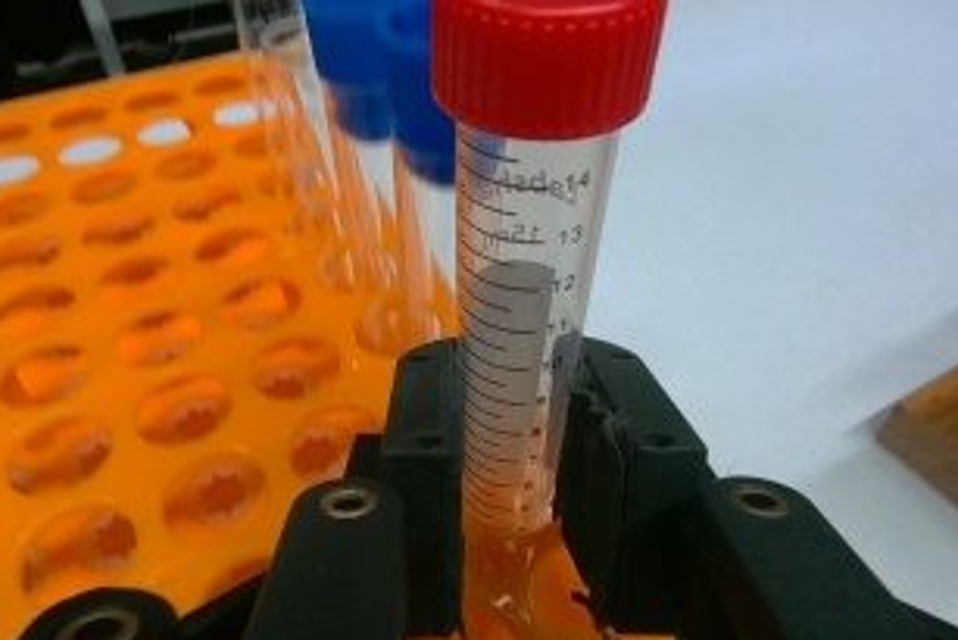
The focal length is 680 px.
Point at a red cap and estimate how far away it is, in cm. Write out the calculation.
Pixel: (544, 64)
Edge pixels: (435, 70), (650, 70)
Span in pixels = 650 - 435 = 215 px
True span ≈ 1.8 cm
Distance = focal length × true span / span in pixels = 680 × 1.8 / 215 = 5.7 cm
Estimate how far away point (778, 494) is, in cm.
7.2
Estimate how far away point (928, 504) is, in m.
0.169
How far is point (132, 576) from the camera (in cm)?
10.8
